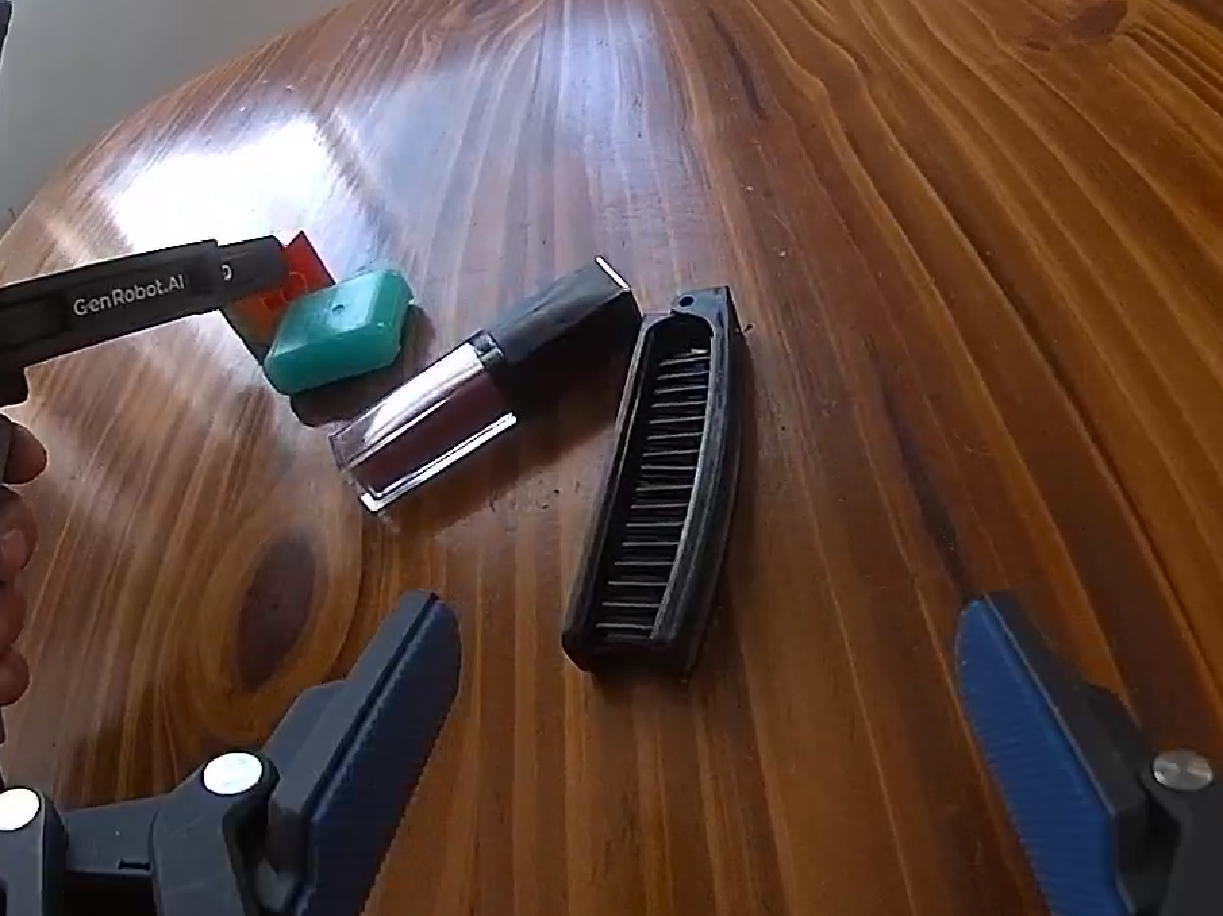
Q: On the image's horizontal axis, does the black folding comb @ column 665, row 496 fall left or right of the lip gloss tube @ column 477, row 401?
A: Right
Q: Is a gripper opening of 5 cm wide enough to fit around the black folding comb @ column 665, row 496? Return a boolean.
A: True
